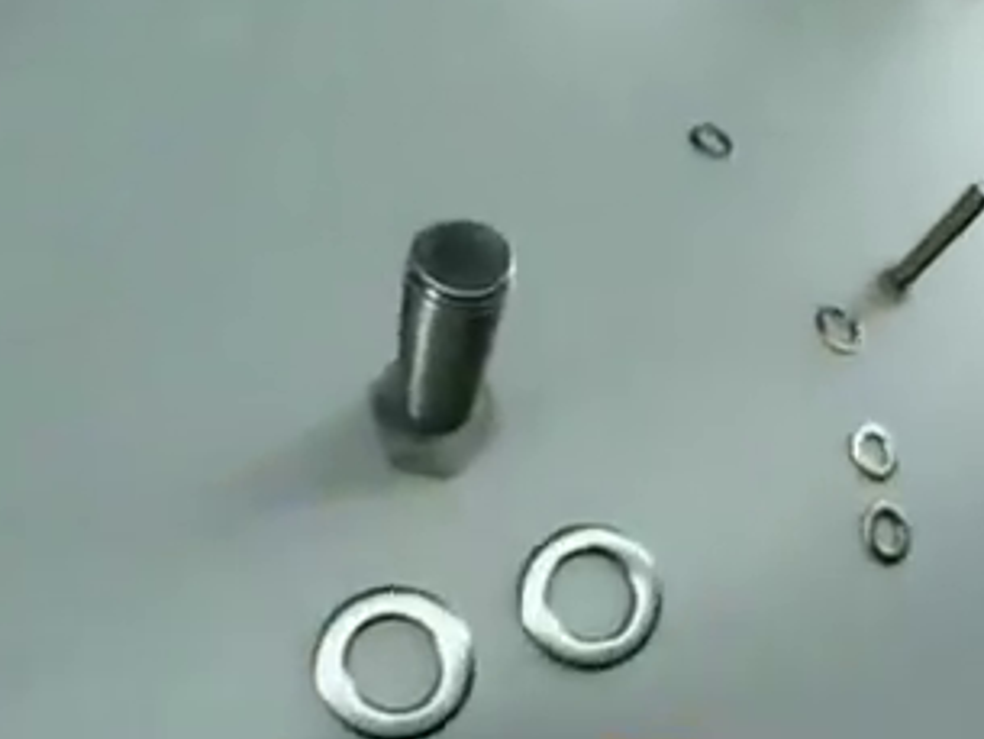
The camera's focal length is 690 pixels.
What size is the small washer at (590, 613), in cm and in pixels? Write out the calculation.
Physical span ~ 3.6 cm
Edges: (590, 527), (590, 669)
Span in the image = 669 - 527 = 142 px
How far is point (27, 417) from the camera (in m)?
0.17
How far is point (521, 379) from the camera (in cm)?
18.5
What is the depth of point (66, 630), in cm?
15.0
